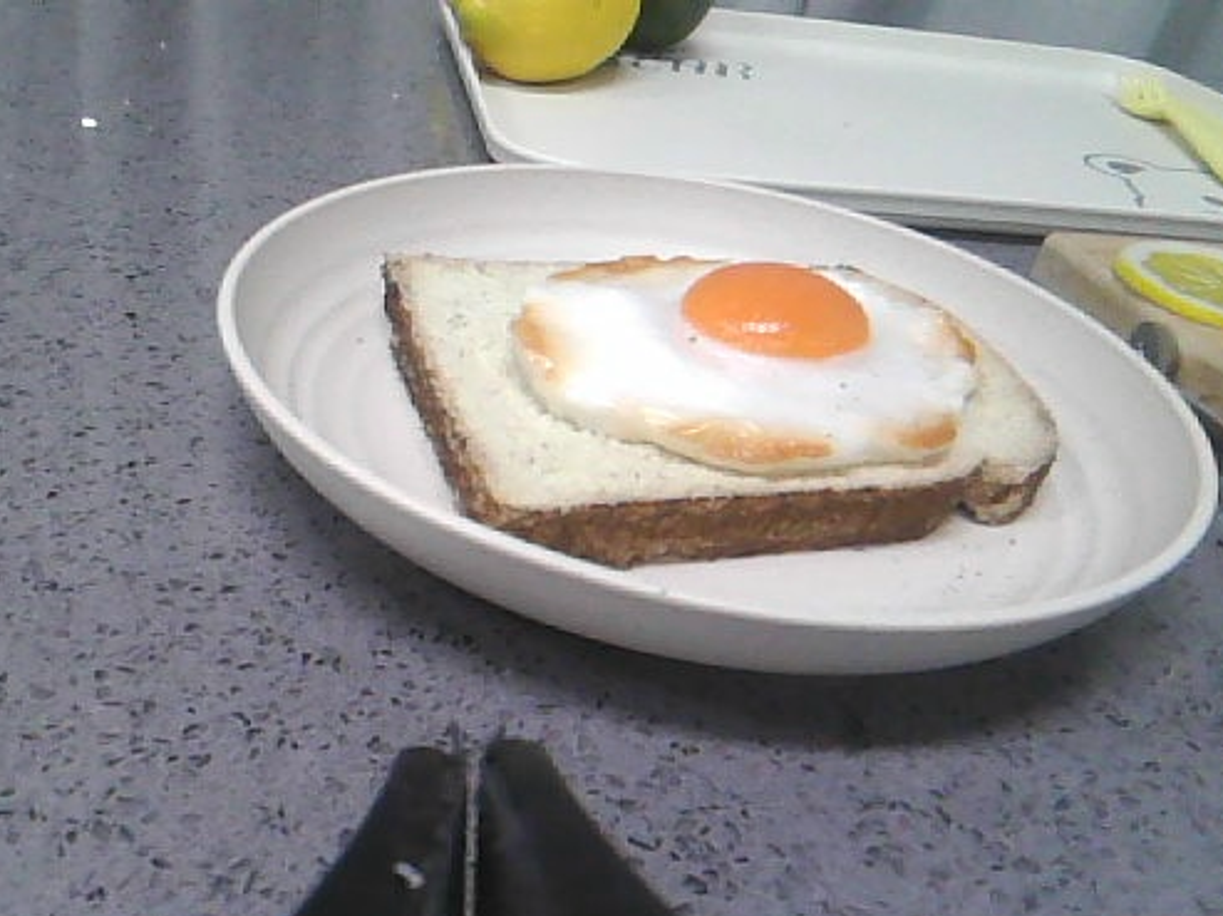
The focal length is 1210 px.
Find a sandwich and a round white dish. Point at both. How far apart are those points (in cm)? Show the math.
Sandwich: pixel (715, 400), depth ≈ 22.8 cm
Round white dish: pixel (321, 373), depth ≈ 27.0 cm
Offset across the image ≈ 8.0 cm
Depth offset = 27.0 − 22.8 = 4.2 cm
Distance = √(offset across the image² + depth offset²) = √(8.0² + 4.2²) = 9.0 cm
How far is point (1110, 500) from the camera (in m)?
0.250
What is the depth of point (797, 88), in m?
0.551
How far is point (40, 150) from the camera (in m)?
0.382
